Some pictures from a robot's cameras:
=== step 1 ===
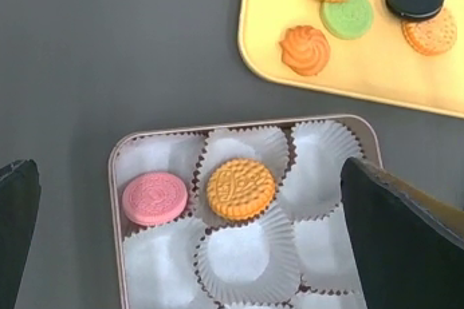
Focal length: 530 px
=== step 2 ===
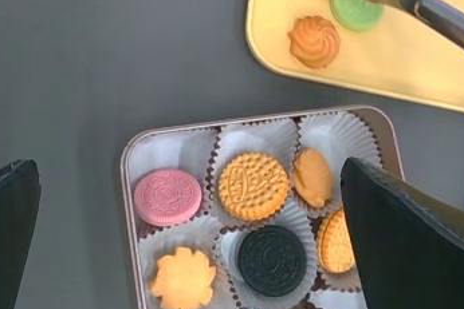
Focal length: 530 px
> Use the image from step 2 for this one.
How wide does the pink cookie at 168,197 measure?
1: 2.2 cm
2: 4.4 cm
2
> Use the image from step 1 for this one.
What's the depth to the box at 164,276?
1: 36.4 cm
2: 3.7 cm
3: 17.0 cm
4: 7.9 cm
1
